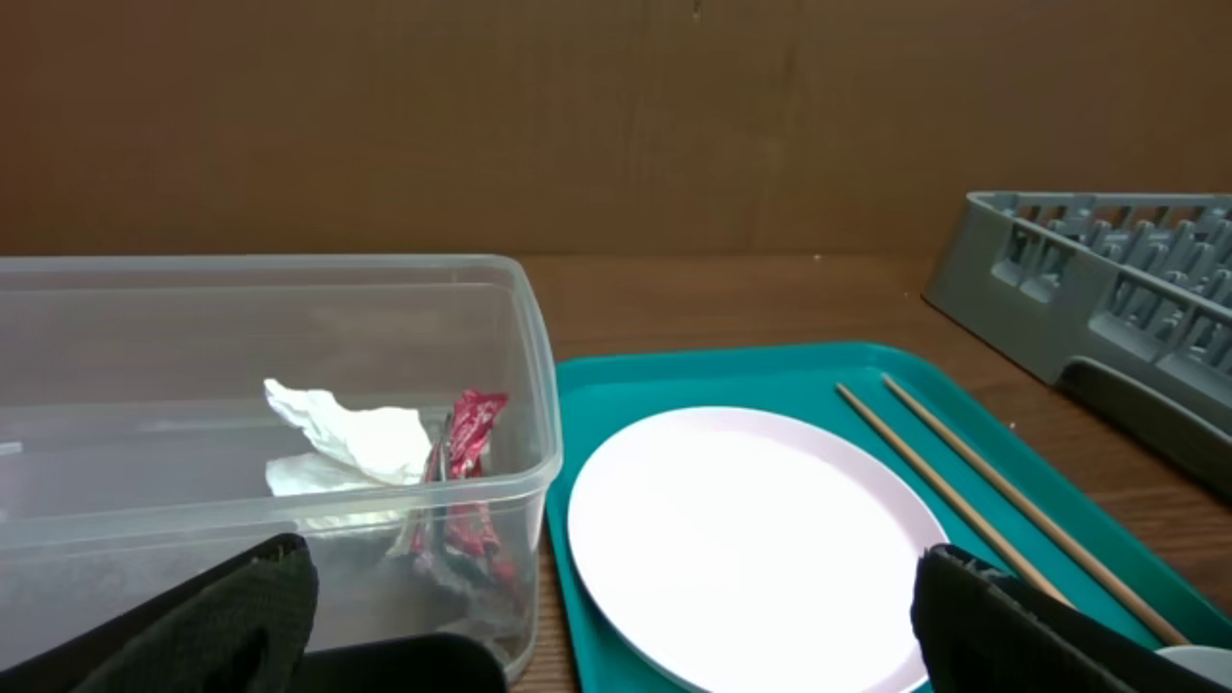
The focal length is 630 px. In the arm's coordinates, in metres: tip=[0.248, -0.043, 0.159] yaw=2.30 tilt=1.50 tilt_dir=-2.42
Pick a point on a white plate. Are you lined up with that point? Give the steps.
White plate: at (751, 538)
Spot straight below the gripper: below the image
Gap right in the image ≈ 0.083 m
Gap up in the image ≈ 0.158 m
Image right, in the arm's axes = (cos(yaw), sin(yaw)) = (cos(2.30), sin(2.30)) = (-0.666, 0.746)
Image up, in the arm's axes = (-sin(yaw), cos(yaw)) = (-0.746, -0.666)
Move = gap right * image right + gap up * image up = 0.083 * (-0.666, 0.746) + 0.158 * (-0.746, -0.666) = (-0.173, -0.043) m
New position = tip + move = (0.248, -0.043) + (-0.173, -0.043) = (0.075, -0.086) m
Distance to move = sqrt((-0.173)^2 + (-0.043)^2) = 0.178 m
Lined up (within 0.02 m)? 0.178 >= 0.02, so no
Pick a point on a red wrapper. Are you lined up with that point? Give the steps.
Red wrapper: at (462, 462)
Spot straight below the gripper: below the image
Gap right in the image ≈ -0.061 m
Gap up in the image ≈ 0.161 m
Image right, in the arm's axes = (cos(yaw), sin(yaw)) = (cos(2.30), sin(2.30)) = (-0.666, 0.746)
Image up, in the arm's axes = (-sin(yaw), cos(yaw)) = (-0.746, -0.666)
Move = gap right * image right + gap up * image up = -0.061 * (-0.666, 0.746) + 0.161 * (-0.746, -0.666) = (-0.079, -0.153) m
New position = tip + move = (0.248, -0.043) + (-0.079, -0.153) = (0.169, -0.196) m
Distance to move = sqrt((-0.079)^2 + (-0.153)^2) = 0.172 m
Lined up (within 0.02 m)? 0.172 >= 0.02, so no
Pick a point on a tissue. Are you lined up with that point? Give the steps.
Tissue: at (357, 437)
Spot straight below the gripper: below the image
Gap right in the image ≈ -0.111 m
Gap up in the image ≈ 0.165 m
Image right, in the arm's axes = (cos(yaw), sin(yaw)) = (cos(2.30), sin(2.30)) = (-0.666, 0.746)
Image up, in the arm's axes = (-sin(yaw), cos(yaw)) = (-0.746, -0.666)
Move = gap right * image right + gap up * image up = -0.111 * (-0.666, 0.746) + 0.165 * (-0.746, -0.666) = (-0.049, -0.193) m
New position = tip + move = (0.248, -0.043) + (-0.049, -0.193) = (0.199, -0.236) m
Distance to move = sqrt((-0.049)^2 + (-0.193)^2) = 0.199 m
Lined up (within 0.02 m)? 0.199 >= 0.02, so no
